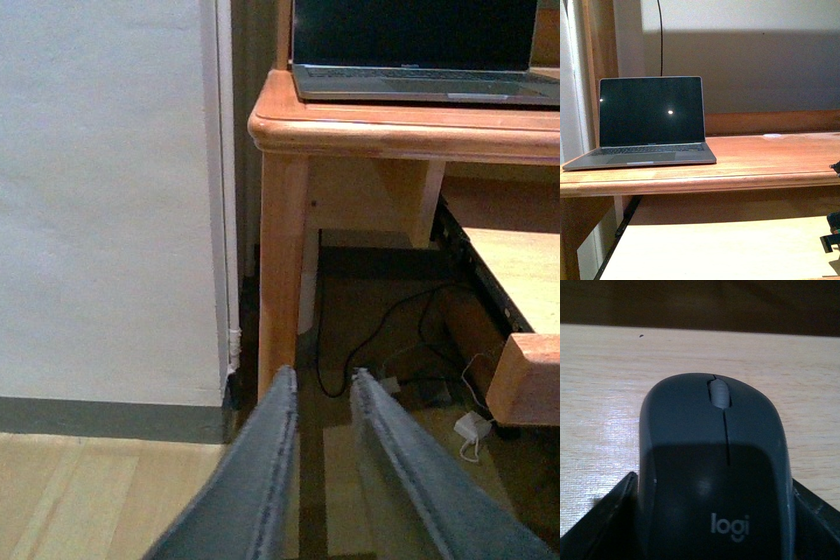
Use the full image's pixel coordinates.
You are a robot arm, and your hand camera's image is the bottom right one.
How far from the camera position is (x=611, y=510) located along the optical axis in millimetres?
74

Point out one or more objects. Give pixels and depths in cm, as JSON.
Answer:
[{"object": "light grey scroll wheel", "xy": [720, 394], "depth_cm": 9.5}, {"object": "mouse", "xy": [714, 462], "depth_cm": 7.9}]

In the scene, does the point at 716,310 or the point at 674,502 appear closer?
the point at 674,502

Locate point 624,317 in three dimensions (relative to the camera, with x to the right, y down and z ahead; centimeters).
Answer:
(-4.1, -5.6, 13.7)

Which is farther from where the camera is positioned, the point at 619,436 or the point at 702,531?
the point at 619,436

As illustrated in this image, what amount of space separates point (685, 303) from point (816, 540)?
0.439 ft

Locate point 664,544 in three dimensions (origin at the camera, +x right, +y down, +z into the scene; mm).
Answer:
(-10, 35, 69)

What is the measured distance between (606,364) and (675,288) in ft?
0.215

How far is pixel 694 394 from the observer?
9.5cm

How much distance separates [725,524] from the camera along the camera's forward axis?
0.072 m

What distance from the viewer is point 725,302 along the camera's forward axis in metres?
0.154

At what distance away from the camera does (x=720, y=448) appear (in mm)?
81

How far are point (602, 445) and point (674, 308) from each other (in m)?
0.088

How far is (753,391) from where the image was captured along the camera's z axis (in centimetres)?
10.6

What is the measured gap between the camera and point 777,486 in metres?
0.081

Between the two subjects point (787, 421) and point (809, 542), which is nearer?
point (809, 542)

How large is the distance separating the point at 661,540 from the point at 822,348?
141 millimetres

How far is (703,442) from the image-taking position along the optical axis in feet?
0.269
